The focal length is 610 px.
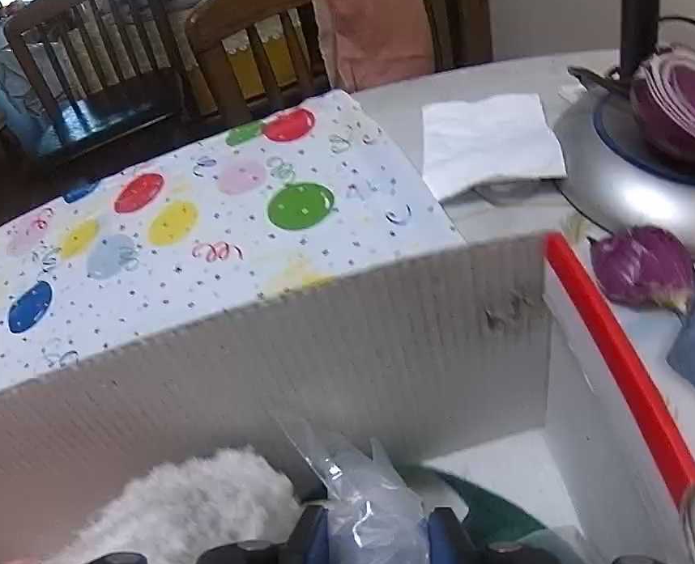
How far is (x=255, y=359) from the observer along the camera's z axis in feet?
0.588

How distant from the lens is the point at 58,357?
1.081 feet

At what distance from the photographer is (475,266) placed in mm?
169

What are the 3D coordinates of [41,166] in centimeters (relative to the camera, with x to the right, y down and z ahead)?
(-75.1, -30.9, 134.6)

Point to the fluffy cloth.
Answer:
(199, 515)

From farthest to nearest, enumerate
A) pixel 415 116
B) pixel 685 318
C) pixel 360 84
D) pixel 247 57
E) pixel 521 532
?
1. pixel 247 57
2. pixel 360 84
3. pixel 415 116
4. pixel 685 318
5. pixel 521 532

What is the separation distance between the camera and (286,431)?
0.200m

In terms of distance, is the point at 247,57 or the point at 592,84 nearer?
the point at 592,84

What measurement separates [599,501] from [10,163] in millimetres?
2920

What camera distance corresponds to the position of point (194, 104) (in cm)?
150.9

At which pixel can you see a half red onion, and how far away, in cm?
(688,108), 25.7 cm

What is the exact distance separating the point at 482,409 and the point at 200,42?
0.701 metres

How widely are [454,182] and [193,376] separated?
0.213m

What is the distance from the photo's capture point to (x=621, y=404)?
0.428 ft

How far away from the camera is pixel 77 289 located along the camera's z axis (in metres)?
0.371

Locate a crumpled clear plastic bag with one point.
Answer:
(375, 540)

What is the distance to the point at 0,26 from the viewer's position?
115.49 inches

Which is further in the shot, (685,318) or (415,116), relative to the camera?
(415,116)

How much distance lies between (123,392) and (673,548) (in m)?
0.159

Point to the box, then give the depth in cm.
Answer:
[231,377], 18.2 cm

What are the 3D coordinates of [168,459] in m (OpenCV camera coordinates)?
(-0.063, 0.060, 0.199)
